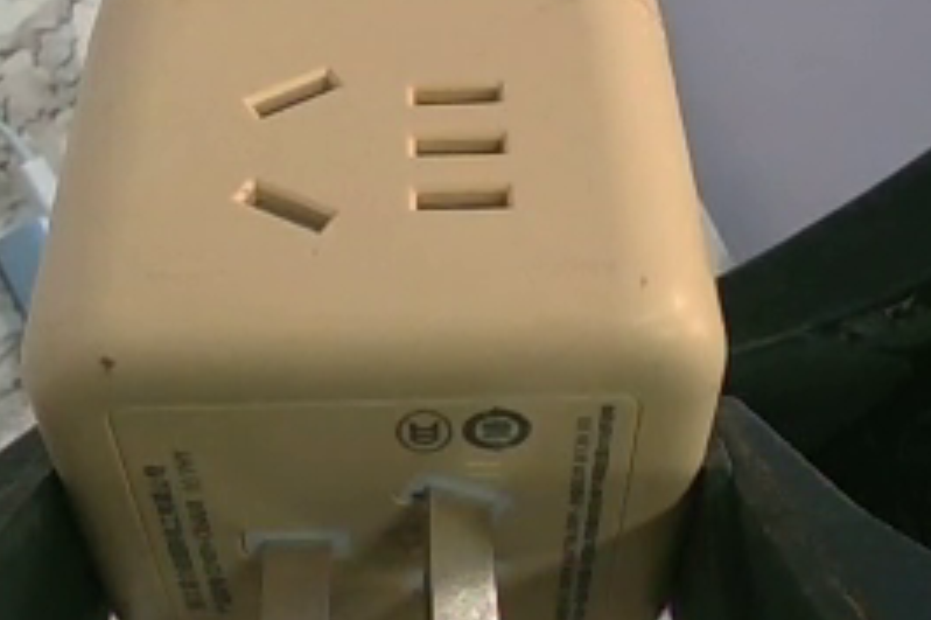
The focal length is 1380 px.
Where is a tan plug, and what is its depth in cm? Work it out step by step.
Pixel: (376, 334)
Endpoints: (25, 351), (722, 339)
Span in the image = √((722 − 25)² + (351 − 339)²) = 697 px
Actual span ≈ 5.5 cm
Distance = focal length × actual span / span in the image = 1380 × 5.5 / 697 = 10.9 cm
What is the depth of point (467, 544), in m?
0.115
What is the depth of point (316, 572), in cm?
11.8
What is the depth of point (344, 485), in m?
0.114
